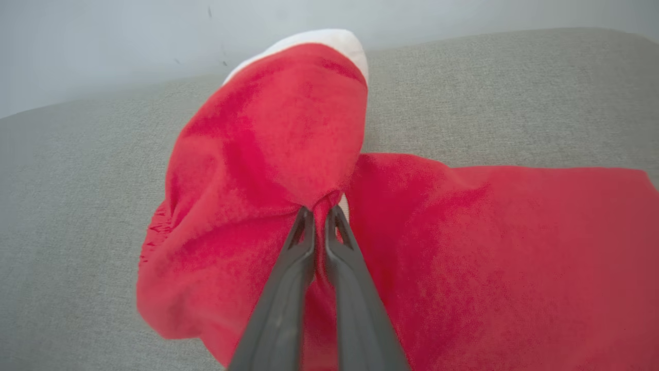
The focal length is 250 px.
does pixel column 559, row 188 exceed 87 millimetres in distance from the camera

Yes

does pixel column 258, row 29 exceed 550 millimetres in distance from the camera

No

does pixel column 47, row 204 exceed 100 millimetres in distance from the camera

Yes

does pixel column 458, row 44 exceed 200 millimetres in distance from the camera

Yes

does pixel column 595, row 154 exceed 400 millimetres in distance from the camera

No

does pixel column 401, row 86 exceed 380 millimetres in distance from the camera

No

